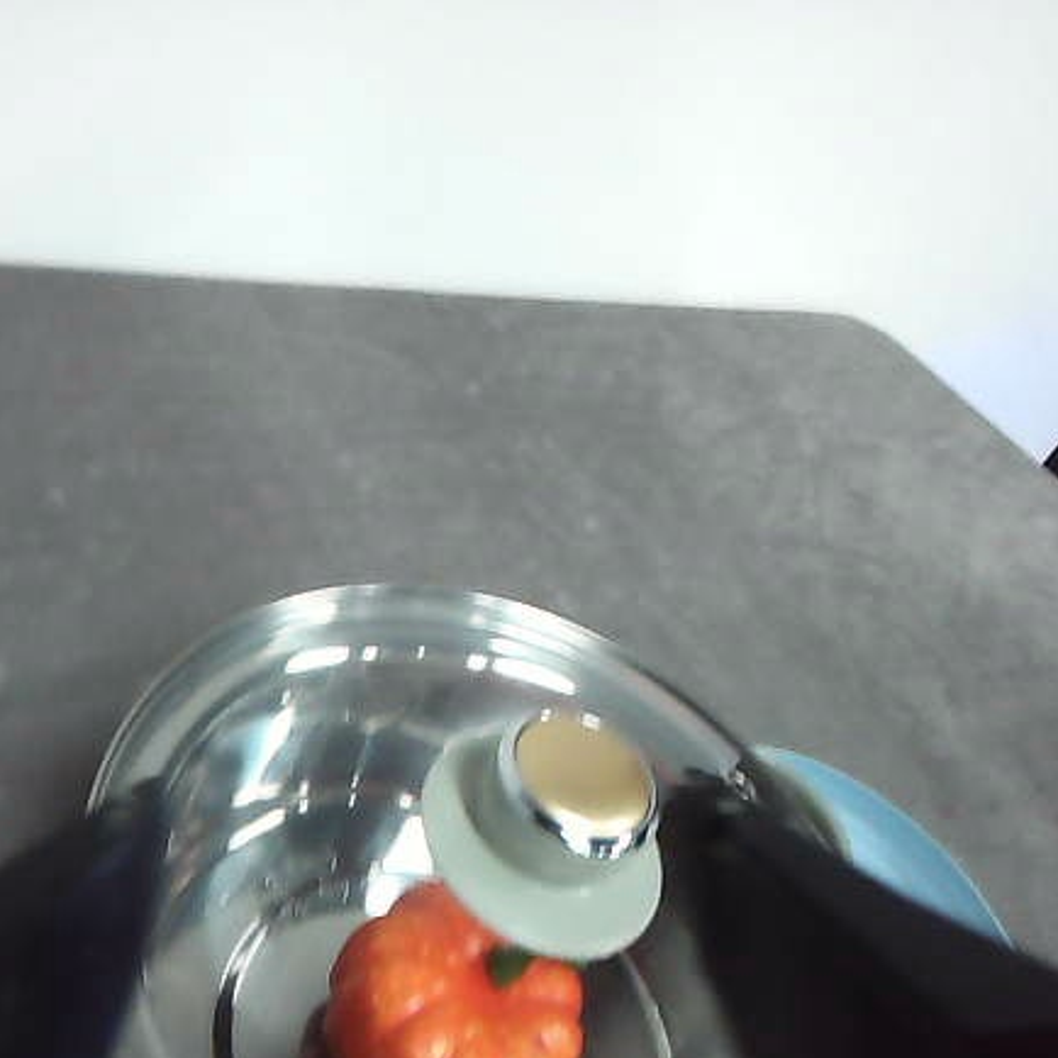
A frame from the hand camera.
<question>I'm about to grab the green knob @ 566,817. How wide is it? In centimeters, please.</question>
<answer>About 5.7 centimeters across.</answer>
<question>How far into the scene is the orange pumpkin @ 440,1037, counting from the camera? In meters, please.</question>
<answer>That's 0.312 meters.</answer>
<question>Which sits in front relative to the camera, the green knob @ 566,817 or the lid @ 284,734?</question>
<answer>Closer: the green knob</answer>
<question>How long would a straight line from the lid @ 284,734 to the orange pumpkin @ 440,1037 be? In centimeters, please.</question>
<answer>Somewhere around 11.1 centimeters.</answer>
